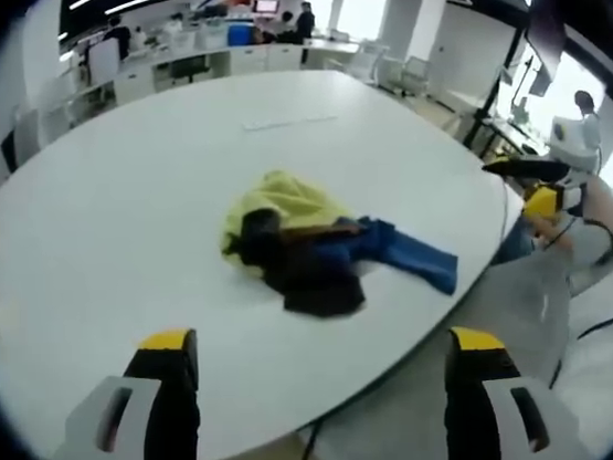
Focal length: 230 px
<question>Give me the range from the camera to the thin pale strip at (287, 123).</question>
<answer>Approx. 23.4 in</answer>
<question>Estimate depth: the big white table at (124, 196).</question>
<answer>Approx. 14.4 in</answer>
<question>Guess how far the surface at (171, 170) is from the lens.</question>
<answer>Approx. 16.7 in</answer>
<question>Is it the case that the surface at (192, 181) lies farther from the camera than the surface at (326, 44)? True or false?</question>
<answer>False</answer>
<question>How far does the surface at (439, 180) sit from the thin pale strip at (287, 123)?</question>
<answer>Approx. 16.8 in</answer>
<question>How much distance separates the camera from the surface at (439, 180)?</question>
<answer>Approx. 20.3 in</answer>
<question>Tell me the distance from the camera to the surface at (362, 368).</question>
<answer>Approx. 9.4 in</answer>
